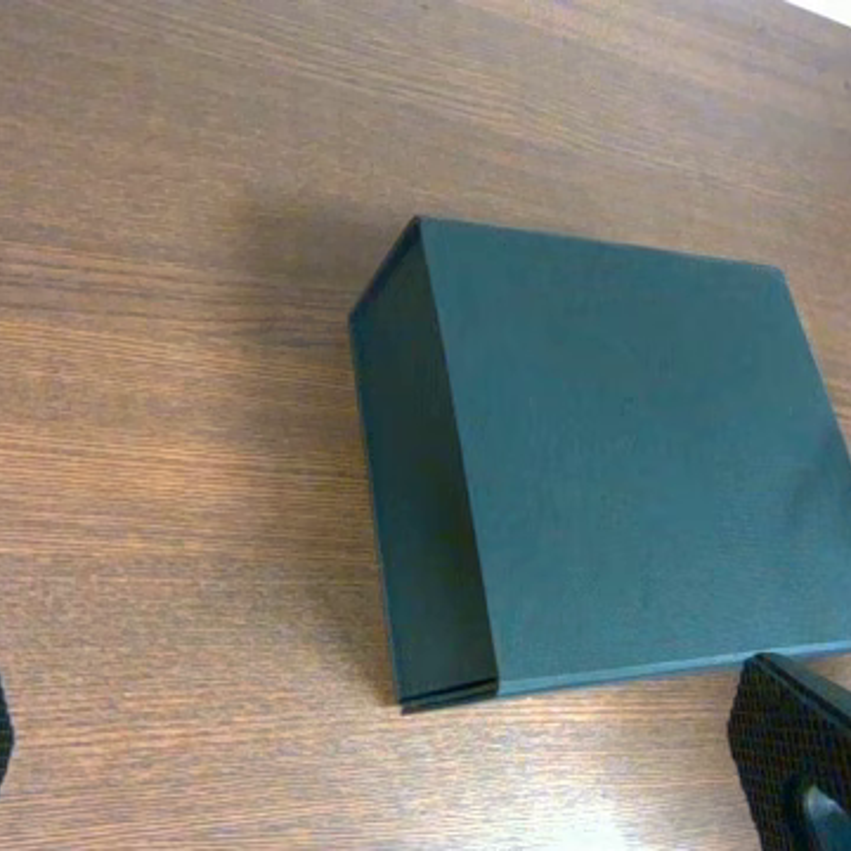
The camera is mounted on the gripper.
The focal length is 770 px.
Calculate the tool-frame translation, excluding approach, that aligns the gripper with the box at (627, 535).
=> 9.2 centimeters to the right, 8.7 centimeters down
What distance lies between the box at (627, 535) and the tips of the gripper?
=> 20.7 centimeters
